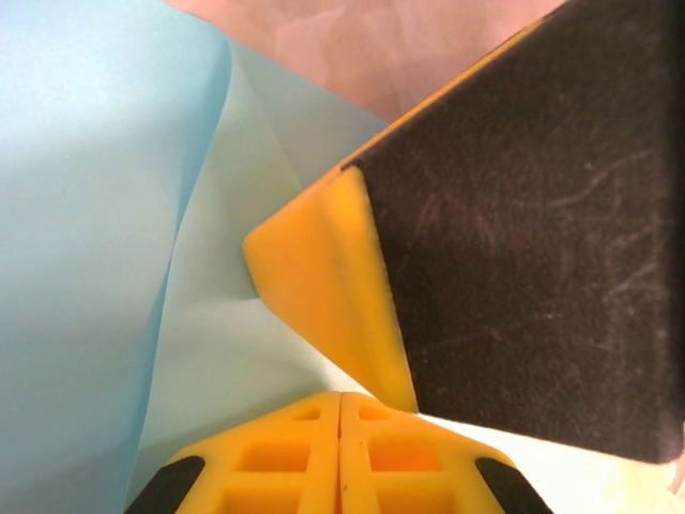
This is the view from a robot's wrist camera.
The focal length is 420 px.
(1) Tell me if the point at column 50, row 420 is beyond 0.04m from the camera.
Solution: yes
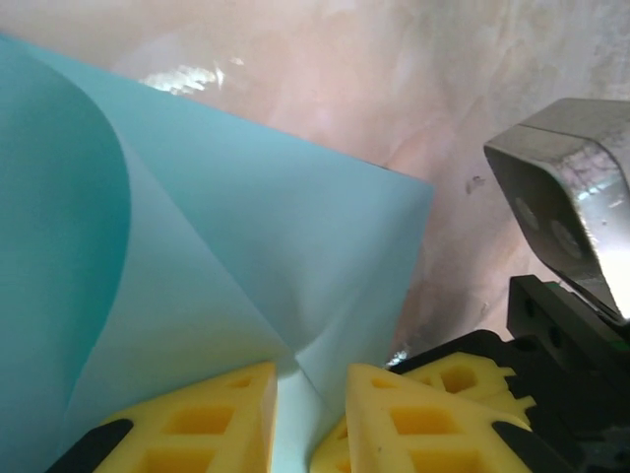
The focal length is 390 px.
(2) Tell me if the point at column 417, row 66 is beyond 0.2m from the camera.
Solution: no
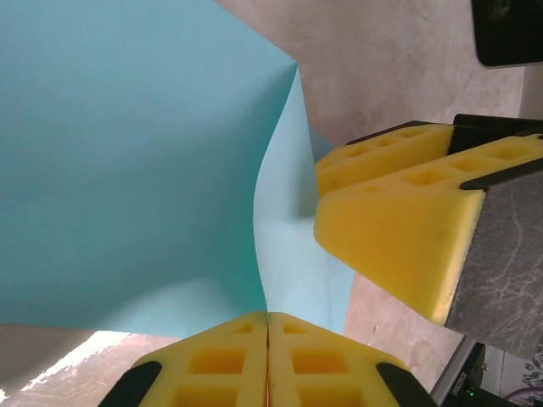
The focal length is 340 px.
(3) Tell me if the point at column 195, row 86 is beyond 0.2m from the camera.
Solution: no
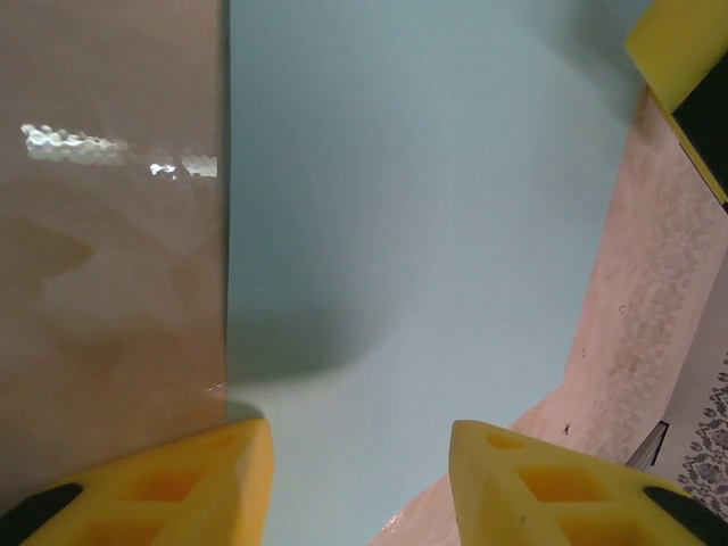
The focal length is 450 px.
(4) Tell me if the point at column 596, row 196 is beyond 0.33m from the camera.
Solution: no
